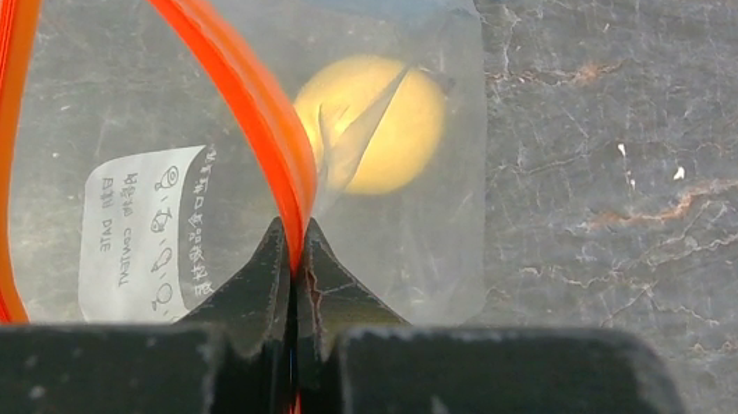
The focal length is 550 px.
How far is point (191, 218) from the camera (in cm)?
31.5
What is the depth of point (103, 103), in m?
0.31
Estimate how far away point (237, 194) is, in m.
0.32
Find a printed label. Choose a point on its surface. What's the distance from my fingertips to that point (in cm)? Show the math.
Where the fingertips would meet: pixel (294, 223), depth ≈ 14.9 cm
Printed label: pixel (129, 268), depth ≈ 30.7 cm
Ahead = object depth - fingertip depth = 30.7 - 14.9 = 15.8 cm
Right of the fingertips ≈ -9.5 cm
Down from the fingertips ≈ 4.3 cm
Distance = √(ahead² + right² + down²) = √(15.8² + (-9.5)² + 4.3²) = 18.9 cm
